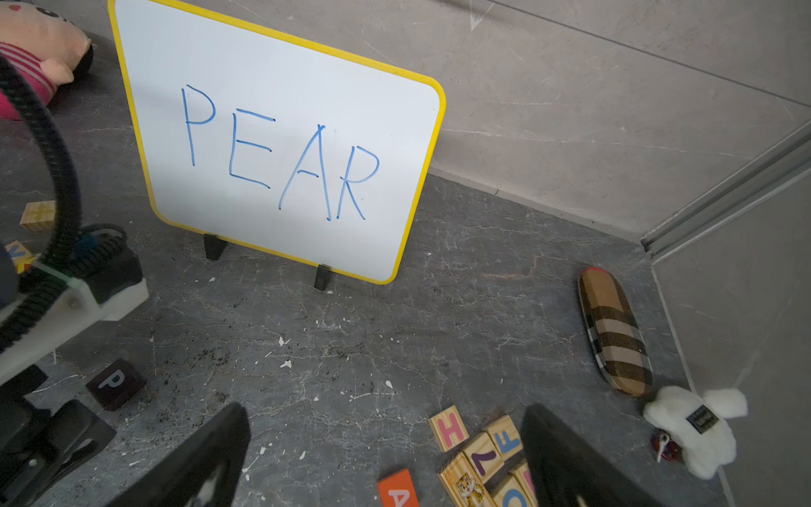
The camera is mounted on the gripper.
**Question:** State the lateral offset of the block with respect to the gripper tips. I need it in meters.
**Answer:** Right: 0.005 m

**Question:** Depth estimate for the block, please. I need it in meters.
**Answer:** Around 0.253 m

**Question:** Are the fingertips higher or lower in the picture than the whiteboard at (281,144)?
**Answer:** Lower

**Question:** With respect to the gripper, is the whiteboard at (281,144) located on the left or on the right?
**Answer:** Left

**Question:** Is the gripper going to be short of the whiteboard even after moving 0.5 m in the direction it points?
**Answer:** No

